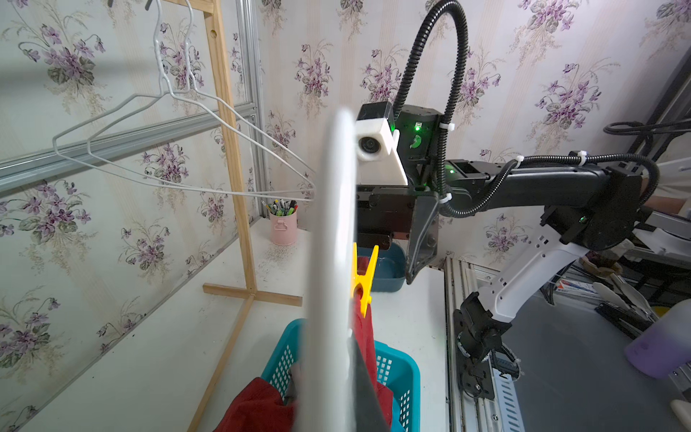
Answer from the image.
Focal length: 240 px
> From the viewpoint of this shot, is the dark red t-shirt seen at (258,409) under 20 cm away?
no
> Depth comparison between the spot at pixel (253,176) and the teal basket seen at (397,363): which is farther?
spot at pixel (253,176)
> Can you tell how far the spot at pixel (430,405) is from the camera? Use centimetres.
49.0
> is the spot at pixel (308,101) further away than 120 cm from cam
no
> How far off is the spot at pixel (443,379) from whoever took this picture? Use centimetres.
53.3
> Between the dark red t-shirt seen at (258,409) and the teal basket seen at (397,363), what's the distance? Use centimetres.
25.0
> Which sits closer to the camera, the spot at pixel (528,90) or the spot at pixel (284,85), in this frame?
spot at pixel (528,90)
